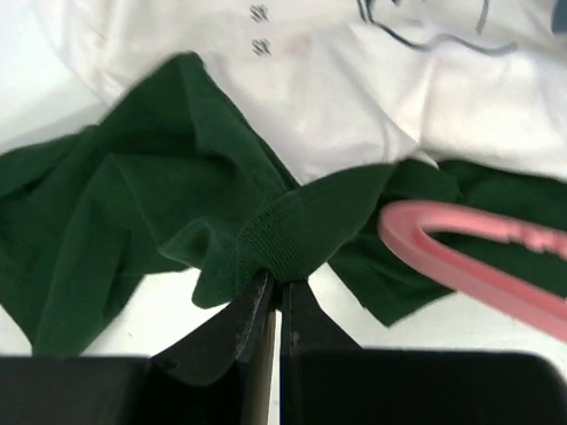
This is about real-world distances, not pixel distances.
- Measure the spot at column 394, row 120 to the spot at column 471, row 316, straight line.
- Around 17.8 cm
- Out of the spot at column 533, row 305 and the spot at column 110, row 183, which is closer in?
- The spot at column 533, row 305
- Calculate the distance from the spot at column 485, row 148 to the spot at column 477, row 87.
- Around 3.6 cm
- From where this photo was taken, how far away is the spot at column 485, row 148?
- Around 26.1 cm
- Tell me the distance from the viewpoint to the spot at column 477, row 87.
- Around 25.0 cm
